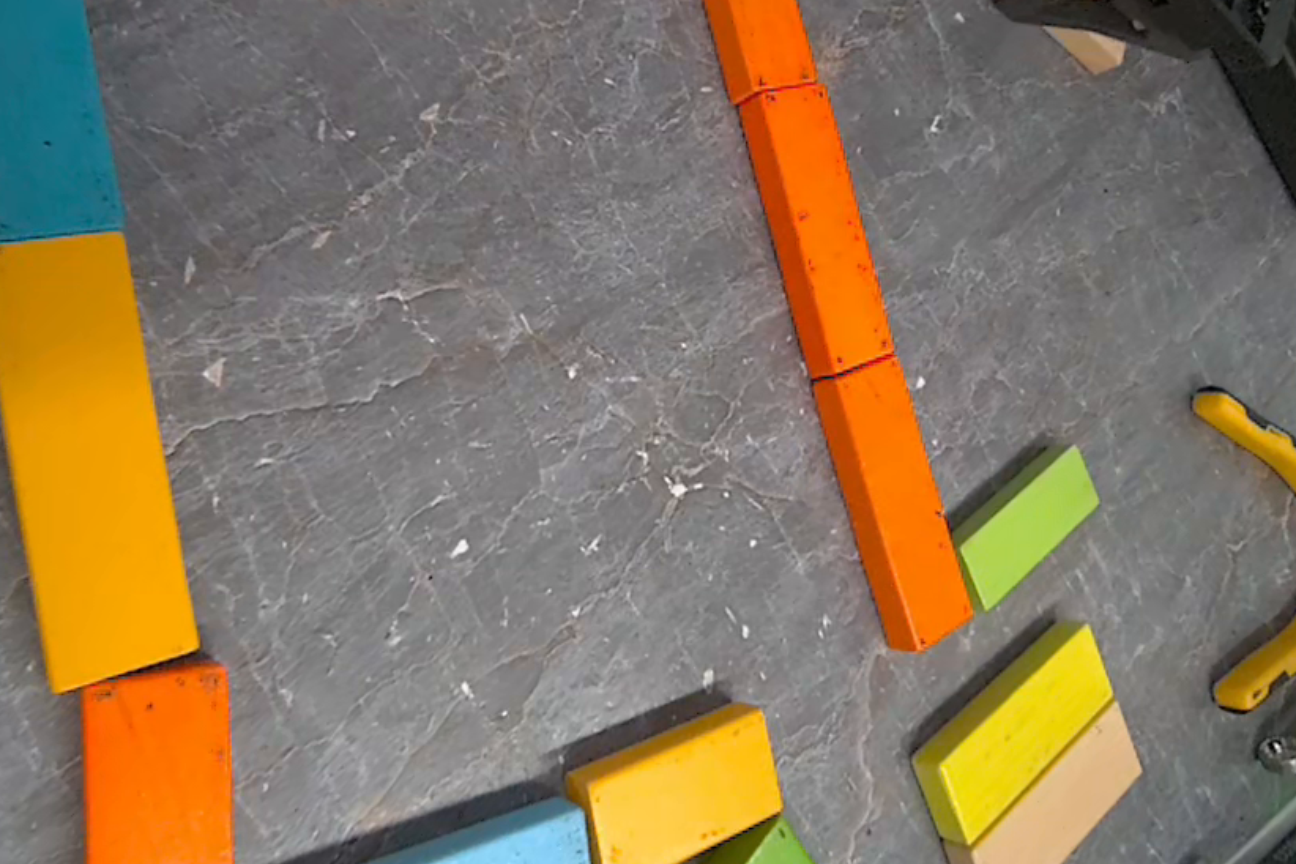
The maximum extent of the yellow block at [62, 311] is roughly 8.9 cm.
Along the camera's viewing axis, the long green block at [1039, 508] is 38.7 cm out.
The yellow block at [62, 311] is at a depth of 22.9 cm.
